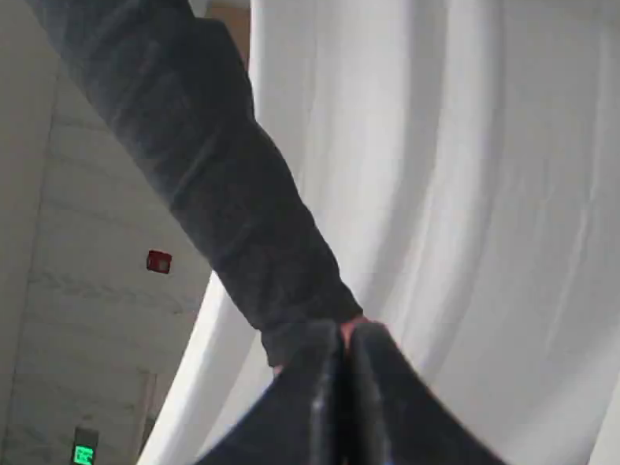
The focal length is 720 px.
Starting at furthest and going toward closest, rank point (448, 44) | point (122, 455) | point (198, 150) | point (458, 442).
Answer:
1. point (122, 455)
2. point (448, 44)
3. point (198, 150)
4. point (458, 442)

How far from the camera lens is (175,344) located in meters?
3.570

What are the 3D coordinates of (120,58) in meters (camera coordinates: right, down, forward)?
(-0.118, -0.109, 0.452)

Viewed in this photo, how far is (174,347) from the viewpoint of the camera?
3.576 meters

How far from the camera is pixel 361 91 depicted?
1.005 metres

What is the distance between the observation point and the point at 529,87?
0.993 m

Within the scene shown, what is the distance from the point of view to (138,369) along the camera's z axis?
3.626 m

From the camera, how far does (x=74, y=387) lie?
12.065ft

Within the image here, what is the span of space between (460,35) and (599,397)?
0.606 meters

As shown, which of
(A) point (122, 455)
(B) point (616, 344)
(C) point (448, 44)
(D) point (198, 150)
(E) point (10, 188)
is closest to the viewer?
(D) point (198, 150)

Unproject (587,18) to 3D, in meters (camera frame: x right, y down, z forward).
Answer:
(0.393, -0.303, 0.991)

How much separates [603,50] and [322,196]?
0.457 metres

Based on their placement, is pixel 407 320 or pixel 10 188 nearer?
pixel 407 320

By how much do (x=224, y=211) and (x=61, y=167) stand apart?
3.139m

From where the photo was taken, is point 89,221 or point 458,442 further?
point 89,221

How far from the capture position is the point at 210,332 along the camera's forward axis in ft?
3.564

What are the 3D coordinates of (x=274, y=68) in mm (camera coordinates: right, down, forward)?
(-49, -229, 996)

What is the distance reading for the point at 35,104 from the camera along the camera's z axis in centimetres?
312.8

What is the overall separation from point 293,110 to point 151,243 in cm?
254.7

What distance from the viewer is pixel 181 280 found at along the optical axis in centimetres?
348.7

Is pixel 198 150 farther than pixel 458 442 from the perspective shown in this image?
Yes

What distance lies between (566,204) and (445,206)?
0.605 feet

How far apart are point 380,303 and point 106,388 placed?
9.476ft
